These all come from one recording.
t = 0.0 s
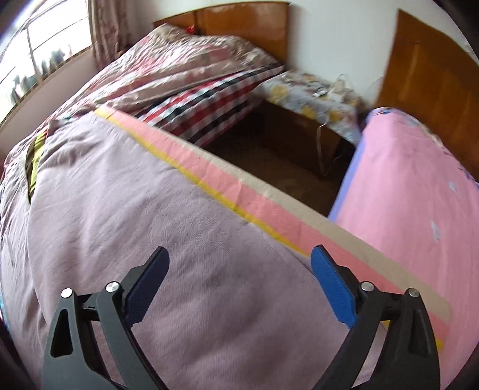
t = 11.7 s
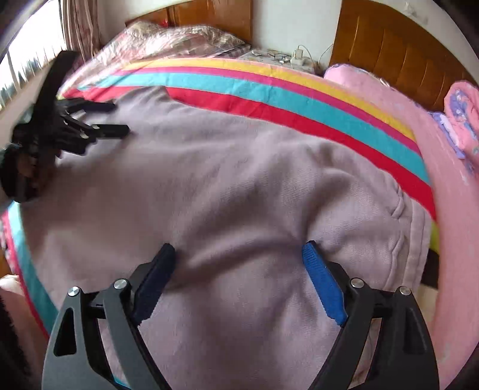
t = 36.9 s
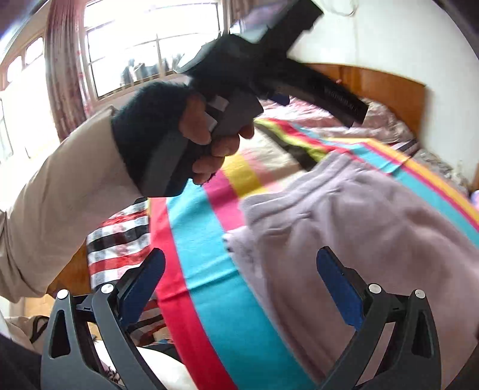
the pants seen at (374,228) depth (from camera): 0.142 m.
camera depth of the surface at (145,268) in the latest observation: 0.081 m.
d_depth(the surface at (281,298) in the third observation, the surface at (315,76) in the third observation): 0.036 m.
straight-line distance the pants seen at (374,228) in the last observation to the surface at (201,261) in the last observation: 0.194 m.
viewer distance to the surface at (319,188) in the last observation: 0.207 m.
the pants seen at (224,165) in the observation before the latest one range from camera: 0.144 m.
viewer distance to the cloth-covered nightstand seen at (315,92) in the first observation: 0.762 m.
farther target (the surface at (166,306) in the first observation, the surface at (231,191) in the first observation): The surface at (231,191) in the first observation.
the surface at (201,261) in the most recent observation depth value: 0.210 m.
